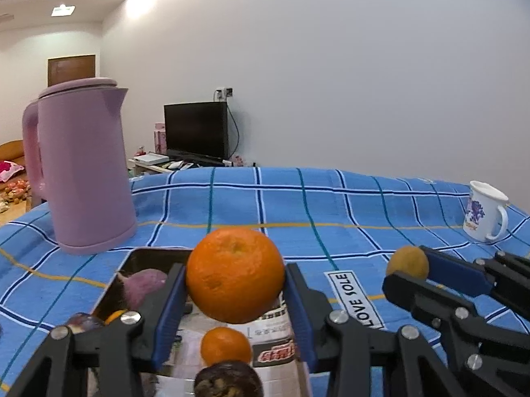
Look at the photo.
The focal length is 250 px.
Query: If this photo were flipped vertically, which side would the pink kettle seen at (73, 144) be on, right or left?
Result: left
Query: By the rule that equal-sized things look smaller with distance, which of two equal-sized objects at these positions would seem smallest, the brown round fruit seen at (229, 387) or the television seen at (195, 128)?
Result: the television
Query: To drag the pink kettle seen at (73, 144) toward the centre of the photo, which way should it be pulled, left or right?
Result: right
